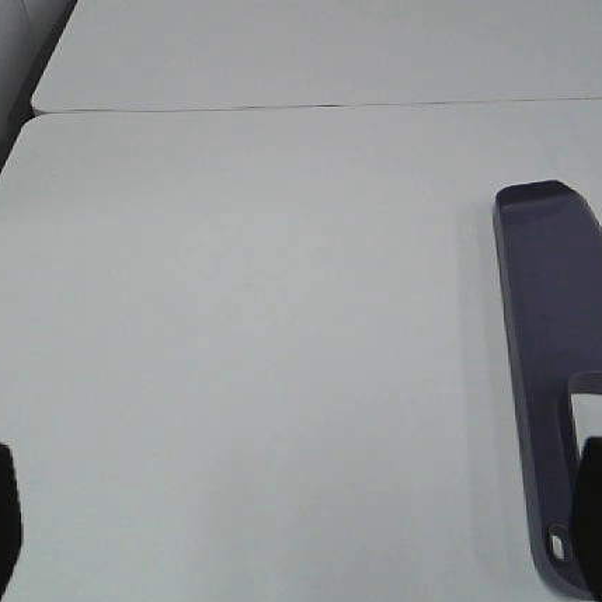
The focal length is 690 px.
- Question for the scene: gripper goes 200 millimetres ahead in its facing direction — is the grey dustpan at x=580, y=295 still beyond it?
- Yes.
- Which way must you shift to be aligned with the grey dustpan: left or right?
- Right.
